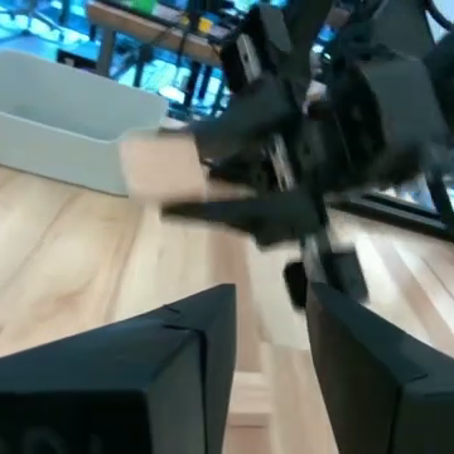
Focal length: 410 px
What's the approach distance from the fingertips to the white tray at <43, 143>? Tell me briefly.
Approximately 0.297 meters.
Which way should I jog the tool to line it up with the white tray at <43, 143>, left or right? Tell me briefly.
It's left for the white tray at <43, 143>.
